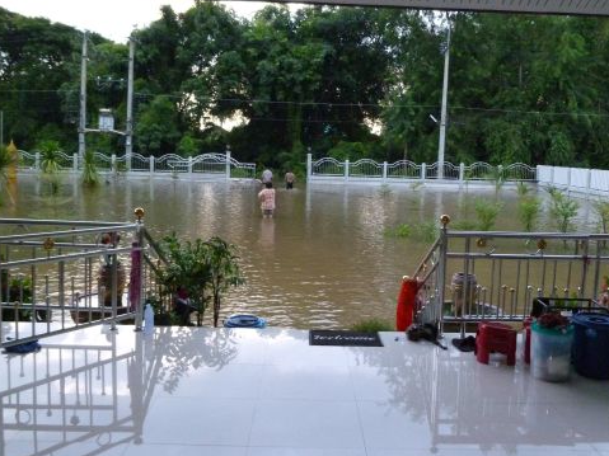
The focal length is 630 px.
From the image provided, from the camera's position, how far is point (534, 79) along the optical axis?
3104 centimetres

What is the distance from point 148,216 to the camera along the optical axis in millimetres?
14637

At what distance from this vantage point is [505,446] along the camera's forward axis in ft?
10.3

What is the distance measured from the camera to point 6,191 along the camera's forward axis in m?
18.3

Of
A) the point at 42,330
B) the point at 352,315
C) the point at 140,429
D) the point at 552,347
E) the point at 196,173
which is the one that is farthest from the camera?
the point at 196,173

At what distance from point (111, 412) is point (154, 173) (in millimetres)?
24944

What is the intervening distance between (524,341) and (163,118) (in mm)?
28962

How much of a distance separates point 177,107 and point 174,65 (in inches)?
99.3

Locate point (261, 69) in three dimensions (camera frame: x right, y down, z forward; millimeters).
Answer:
(-2196, -8085, 31563)

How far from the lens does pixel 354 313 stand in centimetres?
733

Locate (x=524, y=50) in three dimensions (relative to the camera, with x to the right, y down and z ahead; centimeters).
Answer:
(1124, -909, 3150)

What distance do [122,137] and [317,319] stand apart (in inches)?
1052

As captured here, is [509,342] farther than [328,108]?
No

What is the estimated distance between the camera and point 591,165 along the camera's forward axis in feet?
107

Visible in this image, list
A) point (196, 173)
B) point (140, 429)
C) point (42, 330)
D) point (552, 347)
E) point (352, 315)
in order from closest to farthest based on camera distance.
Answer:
point (140, 429), point (552, 347), point (42, 330), point (352, 315), point (196, 173)

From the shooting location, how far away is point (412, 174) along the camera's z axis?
28.2 metres

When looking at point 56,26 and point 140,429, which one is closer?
point 140,429

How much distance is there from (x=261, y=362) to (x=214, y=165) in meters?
24.2

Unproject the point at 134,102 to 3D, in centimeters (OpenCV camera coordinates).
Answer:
(-864, -639, 3164)

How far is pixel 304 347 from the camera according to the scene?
4.59 metres

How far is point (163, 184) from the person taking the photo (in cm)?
2400

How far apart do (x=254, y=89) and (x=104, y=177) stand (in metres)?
10.7

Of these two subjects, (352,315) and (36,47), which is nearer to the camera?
(352,315)
